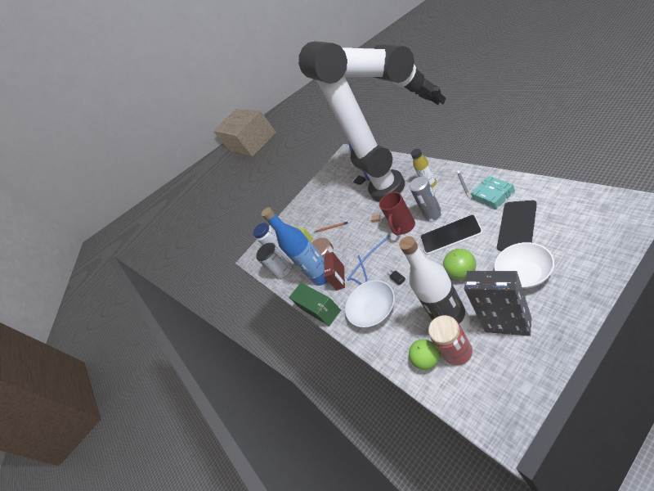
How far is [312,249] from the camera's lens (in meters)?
1.121

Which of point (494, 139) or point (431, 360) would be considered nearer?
point (431, 360)

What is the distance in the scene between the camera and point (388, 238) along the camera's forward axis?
1173 mm

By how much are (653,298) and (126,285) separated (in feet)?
3.774

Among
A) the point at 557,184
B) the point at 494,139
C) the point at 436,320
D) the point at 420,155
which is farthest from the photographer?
the point at 494,139

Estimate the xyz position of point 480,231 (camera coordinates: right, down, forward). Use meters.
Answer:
(0.396, -0.035, 1.013)

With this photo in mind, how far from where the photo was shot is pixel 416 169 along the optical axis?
117.5 centimetres

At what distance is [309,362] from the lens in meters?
1.926

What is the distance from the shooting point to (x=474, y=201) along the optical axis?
3.595 feet

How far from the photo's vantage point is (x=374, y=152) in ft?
3.811

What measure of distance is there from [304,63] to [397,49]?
259mm

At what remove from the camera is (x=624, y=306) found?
1.771 feet

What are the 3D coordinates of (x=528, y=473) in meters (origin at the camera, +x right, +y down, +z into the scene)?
(0.247, 0.278, 0.479)

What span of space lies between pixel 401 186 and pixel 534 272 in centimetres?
51.3

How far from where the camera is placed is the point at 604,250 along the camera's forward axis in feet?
2.739

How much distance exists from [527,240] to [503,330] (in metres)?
0.243

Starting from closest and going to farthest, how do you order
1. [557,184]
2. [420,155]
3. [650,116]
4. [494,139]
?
[557,184]
[420,155]
[650,116]
[494,139]

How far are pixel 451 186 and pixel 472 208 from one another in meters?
0.122

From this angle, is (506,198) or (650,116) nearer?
(506,198)

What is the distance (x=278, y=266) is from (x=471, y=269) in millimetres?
602

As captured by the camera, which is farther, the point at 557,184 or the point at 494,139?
the point at 494,139

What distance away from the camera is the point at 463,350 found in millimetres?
800

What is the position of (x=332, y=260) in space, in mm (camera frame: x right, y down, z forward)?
(15, 43, 1123)
